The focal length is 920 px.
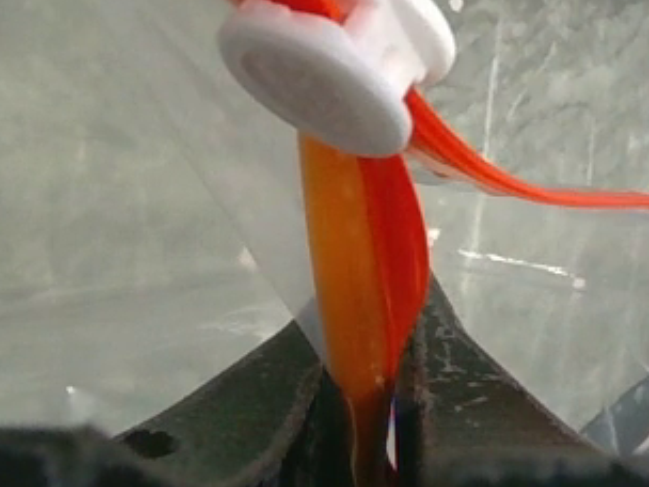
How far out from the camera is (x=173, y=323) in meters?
0.310

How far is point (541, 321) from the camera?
434mm

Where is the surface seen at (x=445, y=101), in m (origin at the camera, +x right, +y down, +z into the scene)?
(0.049, -0.058, 0.368)

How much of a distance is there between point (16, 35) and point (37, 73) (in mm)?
12

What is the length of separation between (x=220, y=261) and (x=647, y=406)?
0.294 metres

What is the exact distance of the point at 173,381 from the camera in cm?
31.4

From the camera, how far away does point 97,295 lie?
0.959 feet

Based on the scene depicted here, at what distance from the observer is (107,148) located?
0.937ft

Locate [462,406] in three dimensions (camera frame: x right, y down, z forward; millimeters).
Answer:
(13, 15, 85)

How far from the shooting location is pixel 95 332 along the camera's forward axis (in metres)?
0.294

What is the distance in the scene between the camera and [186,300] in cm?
31.1

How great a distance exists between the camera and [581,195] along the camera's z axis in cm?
42.6

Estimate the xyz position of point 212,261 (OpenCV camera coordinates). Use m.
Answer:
(-0.036, 0.005, 0.315)

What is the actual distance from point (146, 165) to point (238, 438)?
0.739 feet

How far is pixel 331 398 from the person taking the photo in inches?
3.75

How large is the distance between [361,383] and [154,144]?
0.681 ft
